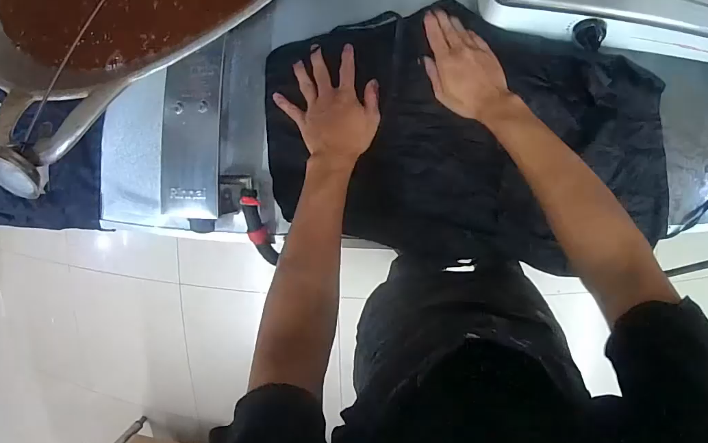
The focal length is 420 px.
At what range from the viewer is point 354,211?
0.56 meters

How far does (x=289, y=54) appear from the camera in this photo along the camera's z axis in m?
0.54

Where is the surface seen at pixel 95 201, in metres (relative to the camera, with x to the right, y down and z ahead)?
(-0.418, -0.018, 0.585)

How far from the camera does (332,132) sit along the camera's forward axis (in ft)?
1.59

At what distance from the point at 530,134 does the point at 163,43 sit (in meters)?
0.36

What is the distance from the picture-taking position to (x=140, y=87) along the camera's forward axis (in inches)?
22.12

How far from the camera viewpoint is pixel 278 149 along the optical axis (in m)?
0.54

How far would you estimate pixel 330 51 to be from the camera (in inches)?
20.51

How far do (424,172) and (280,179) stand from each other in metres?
0.18

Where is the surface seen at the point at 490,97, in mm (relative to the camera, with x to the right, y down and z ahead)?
(150, -136, 433)

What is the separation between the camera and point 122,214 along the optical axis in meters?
0.58

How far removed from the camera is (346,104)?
49.4 cm

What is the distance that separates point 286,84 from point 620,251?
44.4 cm

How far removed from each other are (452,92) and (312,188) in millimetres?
193

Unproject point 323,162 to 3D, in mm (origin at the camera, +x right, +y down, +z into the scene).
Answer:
(-35, -66, 473)

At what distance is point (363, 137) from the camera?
0.49 m
